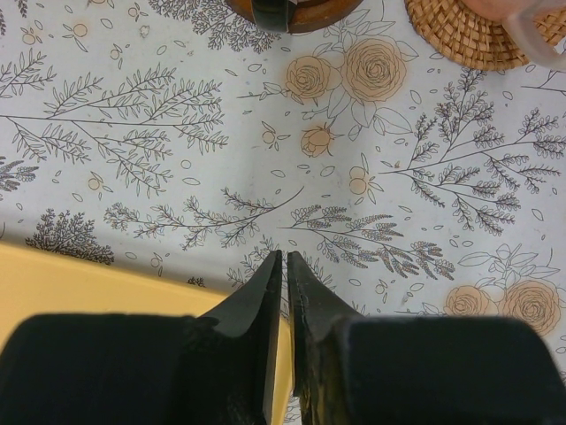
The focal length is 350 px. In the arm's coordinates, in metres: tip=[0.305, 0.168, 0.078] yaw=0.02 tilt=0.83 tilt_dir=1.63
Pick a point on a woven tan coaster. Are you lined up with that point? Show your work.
Woven tan coaster: at (476, 42)
Going straight down, the gripper lands at: (290, 240)
Error right in the picture ≈ 0.111 m
Error up in the picture ≈ 0.120 m
Picture right, in the arm's axes = (cos(yaw), sin(yaw)) = (cos(0.02), sin(0.02)) = (1.000, 0.020)
Picture up, in the arm's axes = (-sin(yaw), cos(yaw)) = (-0.020, 1.000)
Move = error right × picture right + error up × picture up = 0.111 × (1.000, 0.020) + 0.120 × (-0.020, 1.000) = (0.109, 0.122) m
Goal = tip + move = (0.305, 0.168) + (0.109, 0.122) = (0.414, 0.290) m
Distance to move = √(0.109² + 0.122²) = 0.164 m
Lined up (within 0.02 m)? 0.164 ≥ 0.02, so no
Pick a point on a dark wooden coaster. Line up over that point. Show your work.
Dark wooden coaster: at (313, 15)
Going straight down, the gripper lands at: (290, 240)
Error right in the picture ≈ 0.014 m
Error up in the picture ≈ 0.134 m
Picture right, in the arm's axes = (cos(yaw), sin(yaw)) = (cos(0.02), sin(0.02)) = (1.000, 0.020)
Picture up, in the arm's axes = (-sin(yaw), cos(yaw)) = (-0.020, 1.000)
Move = error right × picture right + error up × picture up = 0.014 × (1.000, 0.020) + 0.134 × (-0.020, 1.000) = (0.011, 0.134) m
Goal = tip + move = (0.305, 0.168) + (0.011, 0.134) = (0.316, 0.302) m
Distance to move = √(0.011² + 0.134²) = 0.134 m
Lined up to begin with (within 0.02 m)? 0.134 ≥ 0.02, so no
